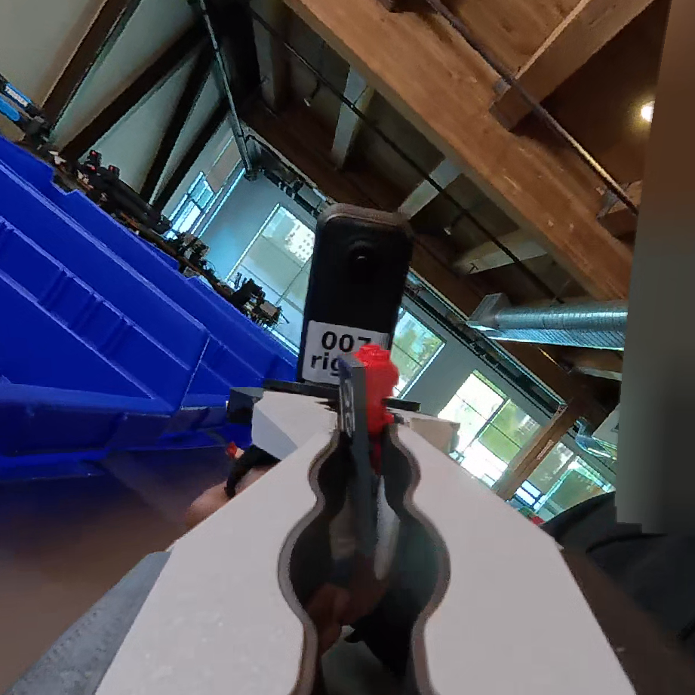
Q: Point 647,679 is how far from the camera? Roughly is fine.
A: 7 centimetres.
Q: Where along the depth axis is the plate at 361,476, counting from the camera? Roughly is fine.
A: 14 centimetres.
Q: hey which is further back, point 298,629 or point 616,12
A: Point 616,12.
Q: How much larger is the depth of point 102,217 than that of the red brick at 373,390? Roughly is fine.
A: 50 centimetres.
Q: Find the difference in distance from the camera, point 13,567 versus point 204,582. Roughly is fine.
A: 14 centimetres.
